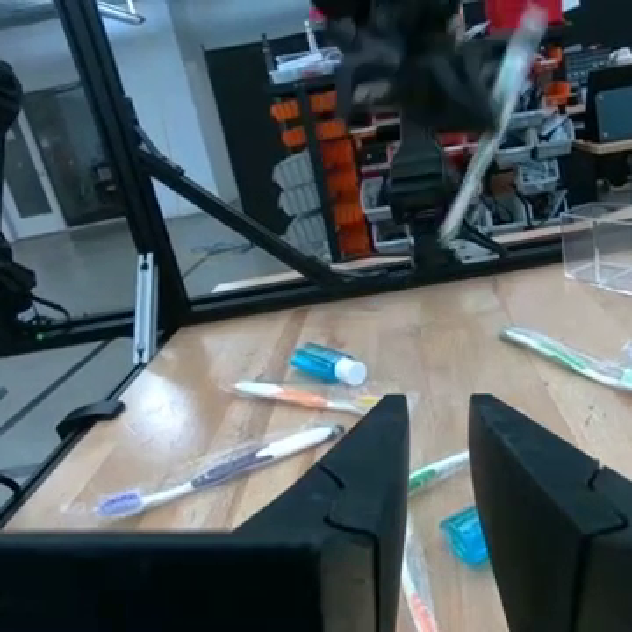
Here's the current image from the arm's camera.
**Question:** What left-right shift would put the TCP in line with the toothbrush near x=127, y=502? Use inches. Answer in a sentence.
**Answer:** In the left-right direction, the toothbrush near x=127, y=502 is displaced from the claw by 7.6 in to the left.

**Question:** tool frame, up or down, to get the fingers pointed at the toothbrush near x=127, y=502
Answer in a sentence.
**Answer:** To aim directly at the toothbrush near x=127, y=502, the end effector must shift, in its own frame, down.

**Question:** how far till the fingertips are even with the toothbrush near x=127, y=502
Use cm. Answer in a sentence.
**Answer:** The axial distance from the jaws to the toothbrush near x=127, y=502 is 23.2 cm.

